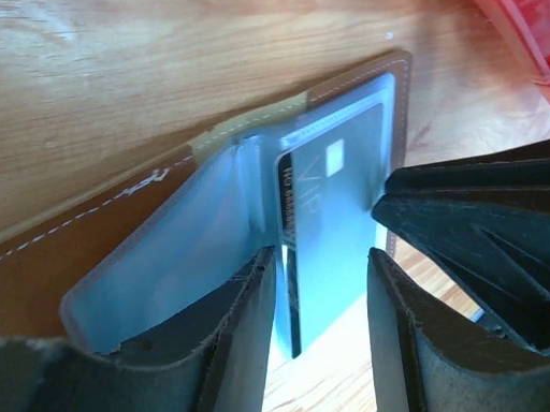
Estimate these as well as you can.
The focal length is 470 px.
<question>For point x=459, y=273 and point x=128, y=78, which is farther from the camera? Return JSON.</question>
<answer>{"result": "point x=459, y=273"}</answer>
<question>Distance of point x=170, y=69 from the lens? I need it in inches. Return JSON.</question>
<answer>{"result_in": 4.4}</answer>
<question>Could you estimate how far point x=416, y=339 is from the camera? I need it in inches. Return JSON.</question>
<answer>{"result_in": 3.0}</answer>
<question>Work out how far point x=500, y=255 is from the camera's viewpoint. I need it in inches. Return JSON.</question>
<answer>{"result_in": 6.1}</answer>
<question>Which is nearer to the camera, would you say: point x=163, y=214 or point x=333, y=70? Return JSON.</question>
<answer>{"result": "point x=163, y=214"}</answer>
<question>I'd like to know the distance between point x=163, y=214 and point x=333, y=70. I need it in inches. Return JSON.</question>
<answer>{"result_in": 2.8}</answer>
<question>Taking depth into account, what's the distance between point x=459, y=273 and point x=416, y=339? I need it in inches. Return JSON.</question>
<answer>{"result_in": 3.9}</answer>
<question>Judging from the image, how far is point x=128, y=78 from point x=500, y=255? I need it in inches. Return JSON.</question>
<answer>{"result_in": 5.1}</answer>
